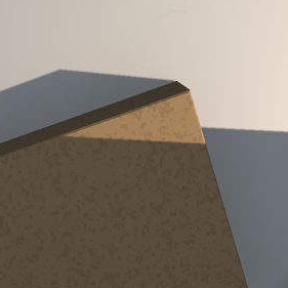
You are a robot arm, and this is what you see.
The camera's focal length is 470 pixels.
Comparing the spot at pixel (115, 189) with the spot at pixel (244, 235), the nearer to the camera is the spot at pixel (115, 189).
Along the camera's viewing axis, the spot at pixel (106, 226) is 0.225m out.
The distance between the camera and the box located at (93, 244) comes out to 0.226m.
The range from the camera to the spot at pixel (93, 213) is 0.223m.
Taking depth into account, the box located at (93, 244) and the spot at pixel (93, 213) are 0.016m apart.
